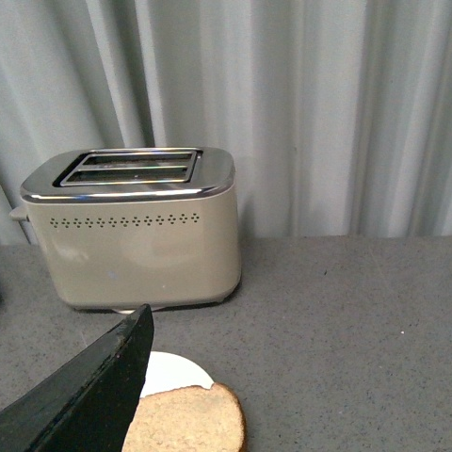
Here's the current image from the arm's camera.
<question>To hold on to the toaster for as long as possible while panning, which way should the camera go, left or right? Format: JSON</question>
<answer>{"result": "left"}</answer>
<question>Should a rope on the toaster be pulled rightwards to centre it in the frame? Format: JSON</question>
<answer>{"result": "yes"}</answer>
